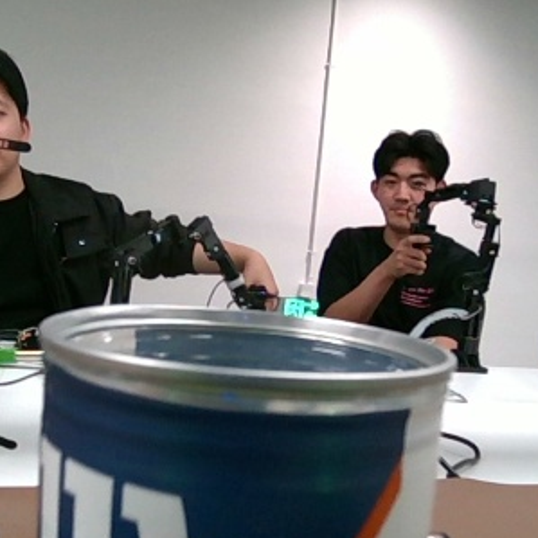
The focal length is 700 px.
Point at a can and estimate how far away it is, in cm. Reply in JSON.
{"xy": [238, 459], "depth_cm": 10.2}
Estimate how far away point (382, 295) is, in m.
1.686
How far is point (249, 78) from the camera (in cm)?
339.7
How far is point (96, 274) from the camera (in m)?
1.391
